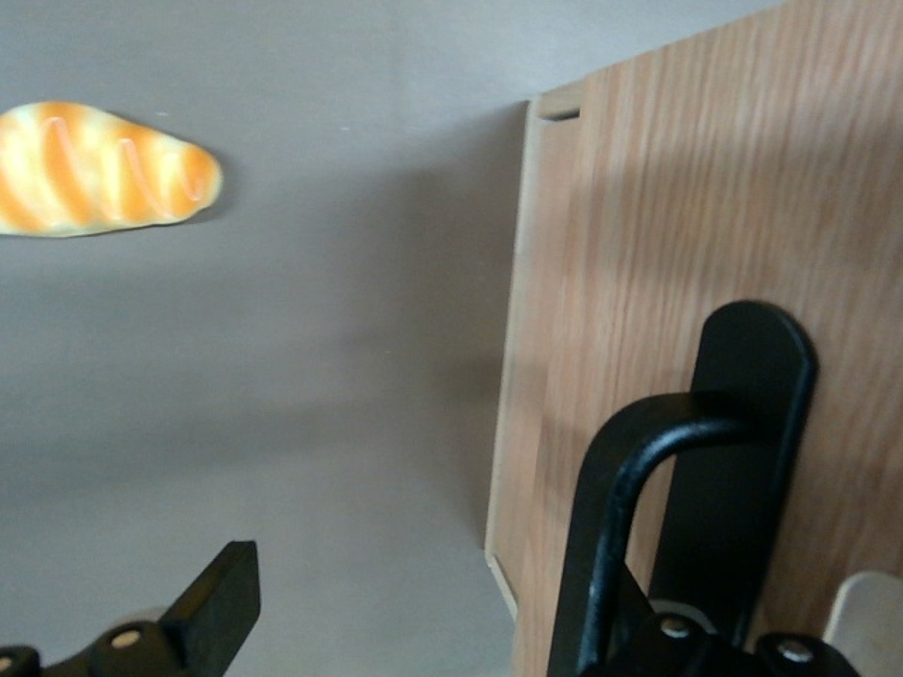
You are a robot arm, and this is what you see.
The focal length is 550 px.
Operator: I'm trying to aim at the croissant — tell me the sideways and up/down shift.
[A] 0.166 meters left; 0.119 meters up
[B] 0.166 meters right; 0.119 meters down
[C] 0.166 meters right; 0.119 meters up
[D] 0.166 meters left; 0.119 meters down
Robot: A
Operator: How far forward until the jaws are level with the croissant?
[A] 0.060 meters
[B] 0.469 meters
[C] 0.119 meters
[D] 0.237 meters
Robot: C
